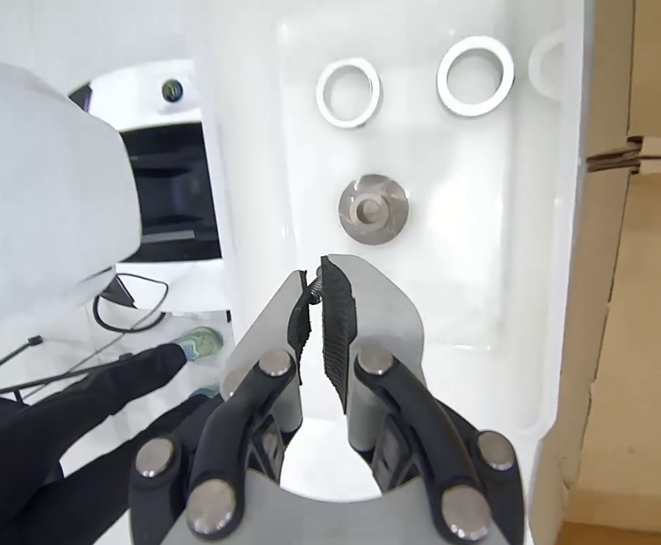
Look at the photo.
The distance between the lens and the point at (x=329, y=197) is 0.288 meters.
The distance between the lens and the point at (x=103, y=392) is 0.955 meters.
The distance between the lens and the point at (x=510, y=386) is 0.275 meters.
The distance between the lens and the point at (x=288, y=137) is 0.286 meters.
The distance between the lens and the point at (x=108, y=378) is 0.995 meters.
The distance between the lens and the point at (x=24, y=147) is 0.251 meters.
